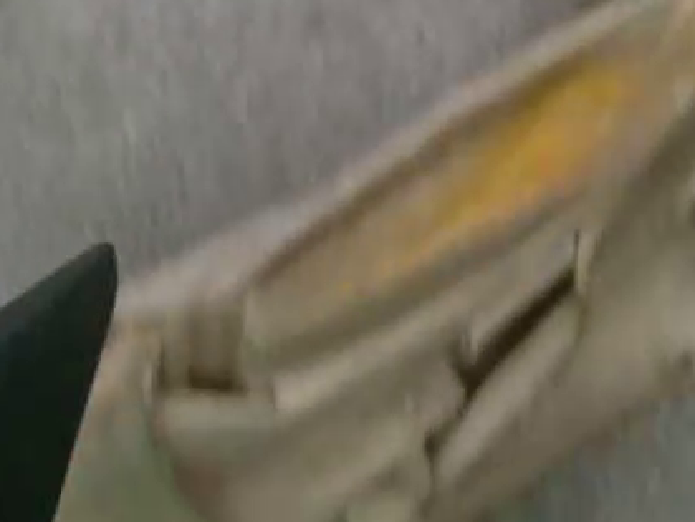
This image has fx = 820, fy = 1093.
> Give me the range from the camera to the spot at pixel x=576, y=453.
18.6 cm
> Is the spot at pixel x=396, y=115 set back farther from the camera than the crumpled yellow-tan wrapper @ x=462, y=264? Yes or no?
yes
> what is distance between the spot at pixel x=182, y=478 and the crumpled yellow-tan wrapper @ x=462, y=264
5.8 cm
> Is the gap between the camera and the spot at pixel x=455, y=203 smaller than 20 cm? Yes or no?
yes
